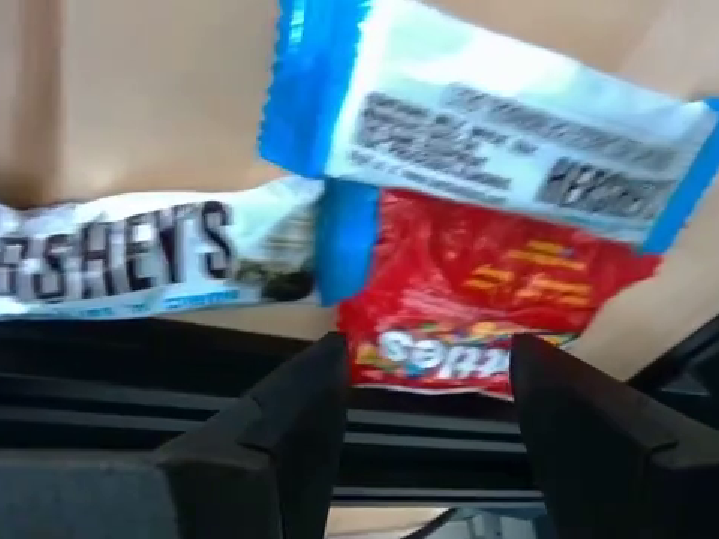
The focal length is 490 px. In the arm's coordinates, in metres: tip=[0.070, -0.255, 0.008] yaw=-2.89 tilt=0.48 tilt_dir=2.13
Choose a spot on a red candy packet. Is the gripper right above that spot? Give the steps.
Red candy packet: pixel (486, 306)
Going straight down, the gripper lands at: (429, 335)
Error right in the image ≈ 0.012 m
Error up in the image ≈ 0.008 m
Image right, in the arm's axes = (cos(yaw), sin(yaw)) = (cos(-2.89), sin(-2.89)) = (-0.969, -0.249)
Image up, in the arm's axes = (-sin(yaw), cos(yaw)) = (0.249, -0.969)
Move = error right * image right + error up * image up = 0.012 * (-0.969, -0.249) + 0.008 * (0.249, -0.969) = (-0.010, -0.011) m
New position = tip + move = (0.070, -0.255) + (-0.010, -0.011) = (0.060, -0.266) m
Distance to move = sqrt((-0.010)^2 + (-0.011)^2) = 0.015 m
Lined up (within 0.02 m)? 0.015 < 0.02, so yes
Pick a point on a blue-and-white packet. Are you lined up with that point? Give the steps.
Blue-and-white packet: pixel (508, 136)
Going straight down, the gripper lands at: (429, 335)
Error right in the image ≈ 0.011 m
Error up in the image ≈ 0.051 m
Image right, in the arm's axes = (cos(yaw), sin(yaw)) = (cos(-2.89), sin(-2.89)) = (-0.969, -0.249)
Image up, in the arm's axes = (-sin(yaw), cos(yaw)) = (0.249, -0.969)
Move = error right * image right + error up * image up = 0.011 * (-0.969, -0.249) + 0.051 * (0.249, -0.969) = (0.002, -0.052) m
New position = tip + move = (0.070, -0.255) + (0.002, -0.052) = (0.072, -0.307) m
Distance to move = sqrt(0.002^2 + (-0.052)^2) = 0.052 m
Lined up (within 0.02 m)? 0.052 >= 0.02, so no
